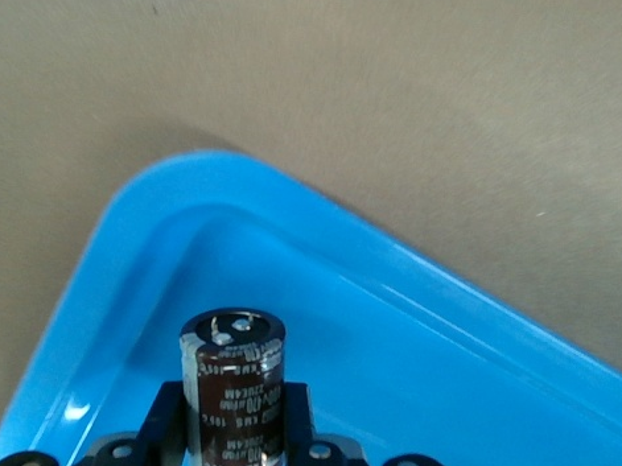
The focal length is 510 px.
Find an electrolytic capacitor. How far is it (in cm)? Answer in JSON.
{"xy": [233, 363], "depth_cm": 13.8}
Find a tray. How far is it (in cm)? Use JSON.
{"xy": [412, 359], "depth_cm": 18.5}
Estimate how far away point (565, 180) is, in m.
0.165
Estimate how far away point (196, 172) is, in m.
0.142
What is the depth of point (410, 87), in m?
0.162
